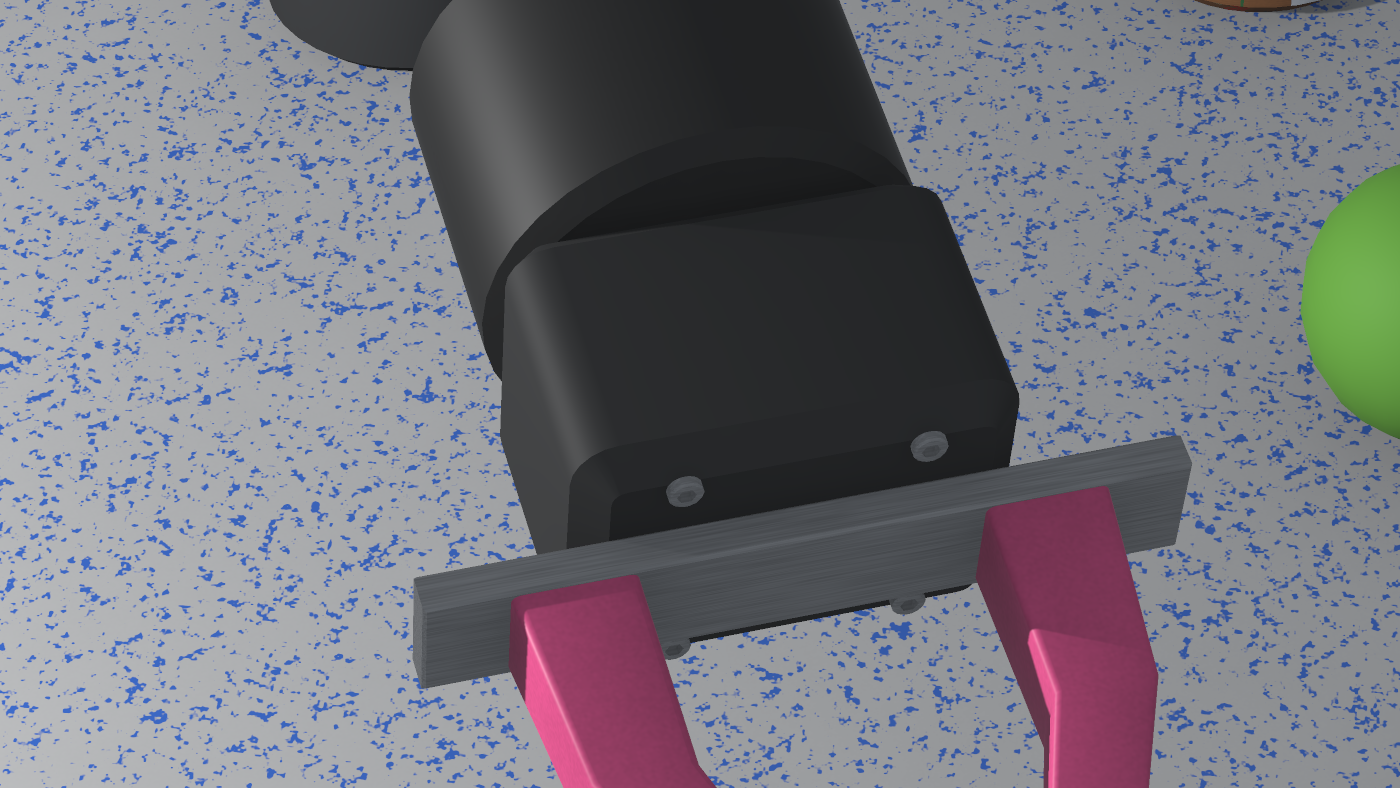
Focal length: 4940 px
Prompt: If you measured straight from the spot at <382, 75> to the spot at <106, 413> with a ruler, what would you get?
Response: It's about 0.125 m.

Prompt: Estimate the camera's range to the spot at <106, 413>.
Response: That's 1.037 m.

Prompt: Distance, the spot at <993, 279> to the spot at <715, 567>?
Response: That's roughly 0.412 m.

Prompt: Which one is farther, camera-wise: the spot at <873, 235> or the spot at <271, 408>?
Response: The spot at <271, 408> is further.

